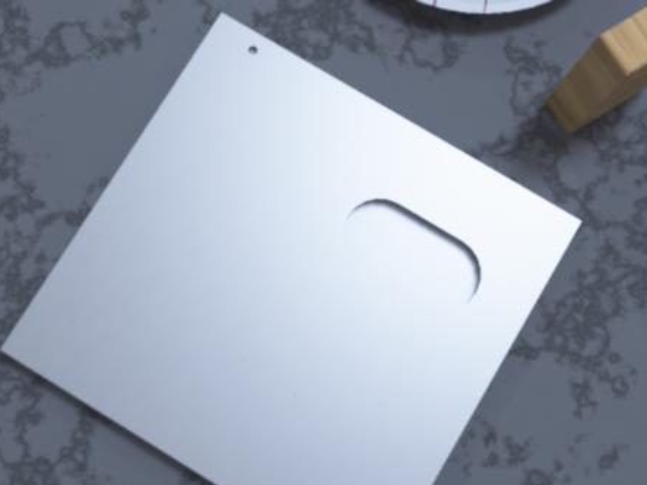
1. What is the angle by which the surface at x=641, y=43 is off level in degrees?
About 0°
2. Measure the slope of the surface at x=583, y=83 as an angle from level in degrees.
About 90°
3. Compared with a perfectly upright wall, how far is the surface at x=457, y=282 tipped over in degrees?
About 90°
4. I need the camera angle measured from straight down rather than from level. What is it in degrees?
About 12°
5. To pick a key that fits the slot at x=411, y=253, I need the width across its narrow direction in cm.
About 3 cm
